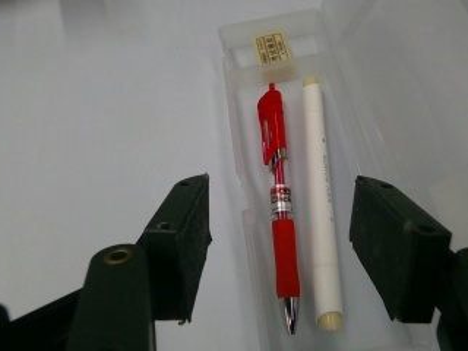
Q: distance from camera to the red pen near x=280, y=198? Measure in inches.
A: Roughly 6.7in.
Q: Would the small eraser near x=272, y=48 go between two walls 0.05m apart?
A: Yep.
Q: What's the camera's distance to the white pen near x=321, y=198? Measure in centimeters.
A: Roughly 16.9cm.
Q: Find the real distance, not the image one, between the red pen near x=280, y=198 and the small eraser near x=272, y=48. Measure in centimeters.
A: Roughly 10.9cm.
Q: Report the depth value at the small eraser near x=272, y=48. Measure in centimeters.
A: Roughly 21.7cm.
